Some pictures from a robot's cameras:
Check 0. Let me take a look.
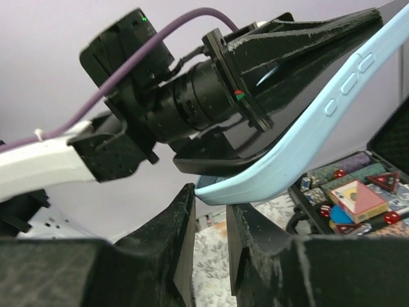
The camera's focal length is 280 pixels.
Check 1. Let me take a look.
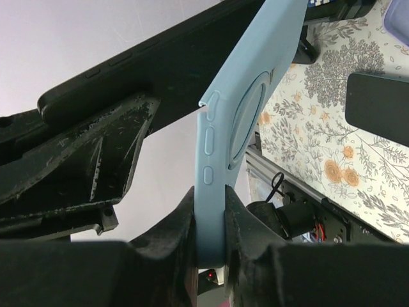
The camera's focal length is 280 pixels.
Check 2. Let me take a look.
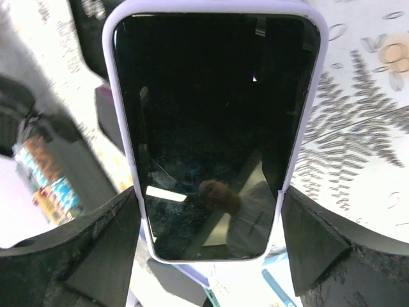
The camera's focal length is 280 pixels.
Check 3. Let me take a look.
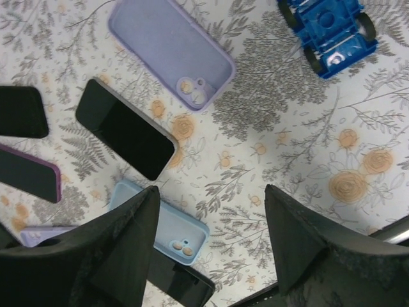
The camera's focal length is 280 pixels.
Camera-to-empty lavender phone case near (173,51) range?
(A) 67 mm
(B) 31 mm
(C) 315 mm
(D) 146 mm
C
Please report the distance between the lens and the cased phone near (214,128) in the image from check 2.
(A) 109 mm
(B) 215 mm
A
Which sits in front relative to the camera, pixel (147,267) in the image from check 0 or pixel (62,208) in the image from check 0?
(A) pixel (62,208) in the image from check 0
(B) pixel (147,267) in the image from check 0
B
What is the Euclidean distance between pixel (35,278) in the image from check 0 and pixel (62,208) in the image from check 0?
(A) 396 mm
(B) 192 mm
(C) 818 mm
C
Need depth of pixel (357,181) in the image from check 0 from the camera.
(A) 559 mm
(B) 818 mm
A
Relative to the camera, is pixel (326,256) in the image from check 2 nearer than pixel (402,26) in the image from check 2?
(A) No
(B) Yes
B
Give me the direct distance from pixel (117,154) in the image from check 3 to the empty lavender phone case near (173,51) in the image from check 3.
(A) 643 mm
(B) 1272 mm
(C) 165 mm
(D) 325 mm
C
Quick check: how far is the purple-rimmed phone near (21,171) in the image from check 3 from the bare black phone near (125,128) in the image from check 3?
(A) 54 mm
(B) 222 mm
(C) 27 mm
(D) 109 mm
B
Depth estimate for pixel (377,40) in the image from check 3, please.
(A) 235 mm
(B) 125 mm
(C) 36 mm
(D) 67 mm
A
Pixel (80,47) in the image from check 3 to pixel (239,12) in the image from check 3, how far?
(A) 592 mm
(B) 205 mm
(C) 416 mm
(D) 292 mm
B
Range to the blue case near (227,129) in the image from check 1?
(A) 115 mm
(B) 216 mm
A
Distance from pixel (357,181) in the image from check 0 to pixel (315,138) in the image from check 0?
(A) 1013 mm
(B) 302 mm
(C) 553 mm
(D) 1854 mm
C
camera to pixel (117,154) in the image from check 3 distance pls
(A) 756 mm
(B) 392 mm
B
